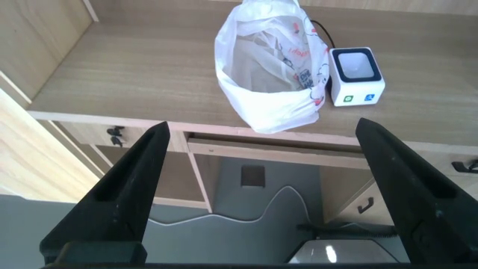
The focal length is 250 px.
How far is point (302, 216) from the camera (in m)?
1.094
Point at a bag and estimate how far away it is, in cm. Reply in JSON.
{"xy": [272, 67], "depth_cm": 57.5}
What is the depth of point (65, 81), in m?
0.561
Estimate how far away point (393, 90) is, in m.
0.553
